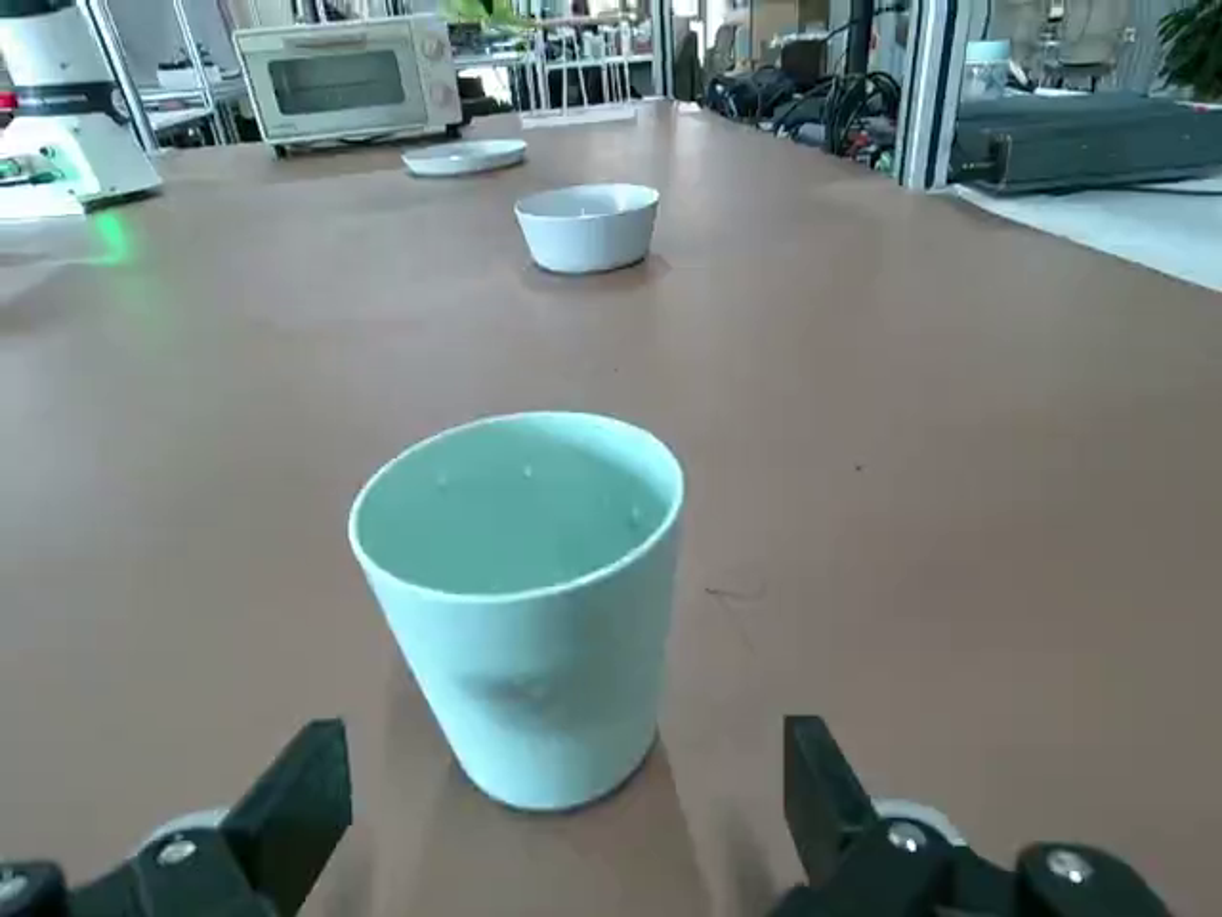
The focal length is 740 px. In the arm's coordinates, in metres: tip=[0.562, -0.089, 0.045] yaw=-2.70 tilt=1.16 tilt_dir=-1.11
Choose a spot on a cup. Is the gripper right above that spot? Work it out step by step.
Cup: pixel (526, 602)
Going straight down, the gripper lands at: (572, 720)
Gap right in the picture ≈ -0.006 m
Gap up in the picture ≈ 0.001 m
Picture right, in the arm's axes = (cos(yaw), sin(yaw)) = (cos(-2.70), sin(-2.70)) = (-0.904, -0.427)
Picture up, in the arm's axes = (-sin(yaw), cos(yaw)) = (0.427, -0.904)
Move = gap right × picture right + gap up × picture up = -0.006 × (-0.904, -0.427) + 0.001 × (0.427, -0.904) = (0.006, 0.002) m
Goal = tip + move = (0.562, -0.089) + (0.006, 0.002) = (0.568, -0.087) m
Distance to move = √(0.006² + 0.002²) = 0.006 m
Lined up (within 0.02 m)? 0.006 < 0.02, so yes
